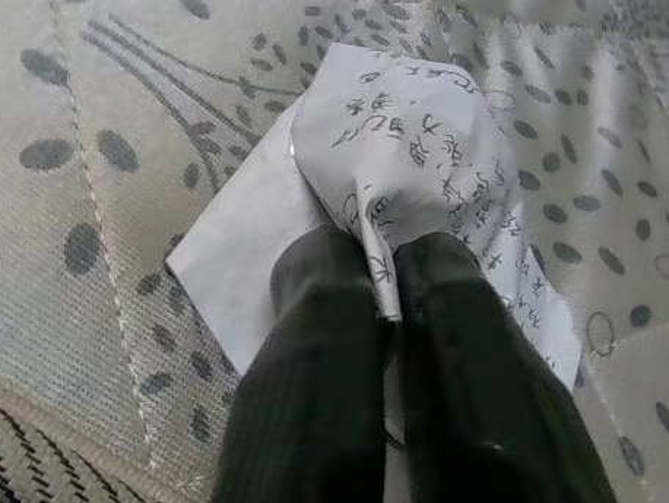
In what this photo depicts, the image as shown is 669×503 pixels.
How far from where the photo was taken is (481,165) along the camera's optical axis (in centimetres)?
11.8

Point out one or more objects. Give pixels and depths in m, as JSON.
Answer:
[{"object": "crumpled white paper", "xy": [415, 161], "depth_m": 0.106}]

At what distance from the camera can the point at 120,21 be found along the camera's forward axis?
11.1 cm

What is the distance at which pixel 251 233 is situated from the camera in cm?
10.9

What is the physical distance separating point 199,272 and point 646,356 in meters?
0.112

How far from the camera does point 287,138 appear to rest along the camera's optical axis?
0.386ft

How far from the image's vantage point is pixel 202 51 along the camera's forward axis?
0.382 ft

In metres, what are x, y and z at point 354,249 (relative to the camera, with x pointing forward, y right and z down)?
(0.097, 0.003, 0.000)

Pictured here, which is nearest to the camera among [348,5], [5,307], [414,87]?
[5,307]

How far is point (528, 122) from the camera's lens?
16.3 cm

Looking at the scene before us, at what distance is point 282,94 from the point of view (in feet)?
0.400

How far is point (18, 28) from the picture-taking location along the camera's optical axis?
0.100 meters

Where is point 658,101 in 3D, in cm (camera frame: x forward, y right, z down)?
(20.7, 11.2, -5.2)

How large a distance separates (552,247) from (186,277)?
0.299ft

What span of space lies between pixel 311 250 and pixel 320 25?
0.064 m

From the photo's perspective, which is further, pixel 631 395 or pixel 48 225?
pixel 631 395

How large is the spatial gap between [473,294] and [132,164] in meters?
0.061

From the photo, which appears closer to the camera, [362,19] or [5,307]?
[5,307]
